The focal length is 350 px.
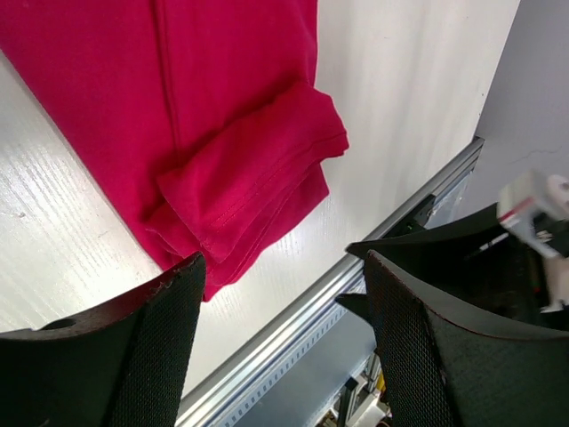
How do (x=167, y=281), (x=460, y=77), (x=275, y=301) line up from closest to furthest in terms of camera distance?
1. (x=167, y=281)
2. (x=275, y=301)
3. (x=460, y=77)

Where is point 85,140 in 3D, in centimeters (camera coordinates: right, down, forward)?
(-9.6, -3.3, 16.8)

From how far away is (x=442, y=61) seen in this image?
0.41 metres

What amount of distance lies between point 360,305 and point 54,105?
0.709 feet

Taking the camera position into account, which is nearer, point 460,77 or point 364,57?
point 364,57

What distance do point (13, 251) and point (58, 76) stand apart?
0.299 ft

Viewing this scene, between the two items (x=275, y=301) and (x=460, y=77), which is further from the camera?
(x=460, y=77)

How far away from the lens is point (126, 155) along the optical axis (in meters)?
0.19

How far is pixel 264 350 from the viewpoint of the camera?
0.43 meters

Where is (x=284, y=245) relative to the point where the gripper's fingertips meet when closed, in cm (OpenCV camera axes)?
(0.1, 1.7, 20.4)

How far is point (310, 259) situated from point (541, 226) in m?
0.26

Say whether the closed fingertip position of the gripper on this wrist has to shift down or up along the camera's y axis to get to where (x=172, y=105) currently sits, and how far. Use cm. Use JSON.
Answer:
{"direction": "up", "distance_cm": 7.5}

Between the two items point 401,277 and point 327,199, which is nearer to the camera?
point 401,277

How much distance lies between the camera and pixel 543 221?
0.18 meters

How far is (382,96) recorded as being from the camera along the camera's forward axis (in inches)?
14.02

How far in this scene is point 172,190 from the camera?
0.20 metres

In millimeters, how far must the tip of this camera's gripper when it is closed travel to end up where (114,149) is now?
104

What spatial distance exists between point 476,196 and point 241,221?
2.427 feet

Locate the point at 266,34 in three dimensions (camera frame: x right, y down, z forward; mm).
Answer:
(-11, -105, 208)

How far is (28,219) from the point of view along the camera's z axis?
170 millimetres

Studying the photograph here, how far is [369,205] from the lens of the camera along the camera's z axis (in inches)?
18.24

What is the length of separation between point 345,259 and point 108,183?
0.37 meters

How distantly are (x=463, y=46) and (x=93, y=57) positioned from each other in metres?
0.45

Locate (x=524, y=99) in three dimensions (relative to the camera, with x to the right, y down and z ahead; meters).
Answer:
(0.436, -0.201, 0.625)

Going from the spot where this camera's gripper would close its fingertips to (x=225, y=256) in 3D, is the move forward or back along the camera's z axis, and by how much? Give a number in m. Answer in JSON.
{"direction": "forward", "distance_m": 0.085}

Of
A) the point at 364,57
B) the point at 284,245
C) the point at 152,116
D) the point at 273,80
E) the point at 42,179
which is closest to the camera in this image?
the point at 42,179

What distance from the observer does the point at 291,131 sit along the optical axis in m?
0.23
